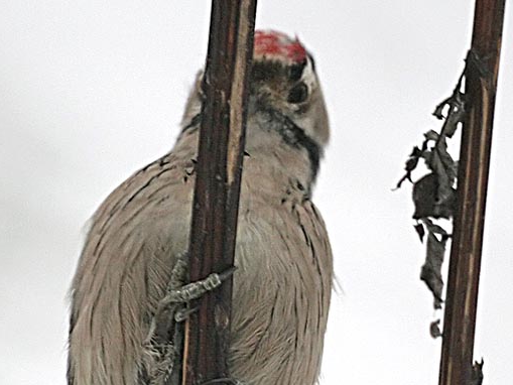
Taking 50 centimeters as the threshold, is the dried leaf at (434, 260) beyond it from the camera? (Y/N) N
what is distance of the point at (472, 249) to the camera
Give it in cm. Roughly 30.5 centimeters from the viewpoint.
Which of the point at (171, 248) and the point at (467, 384) is at the greater distance from the camera? The point at (171, 248) sits farther back.
Need depth of the point at (260, 314) from the camera. Give it in cm. Estimated at 41.2 centimeters.
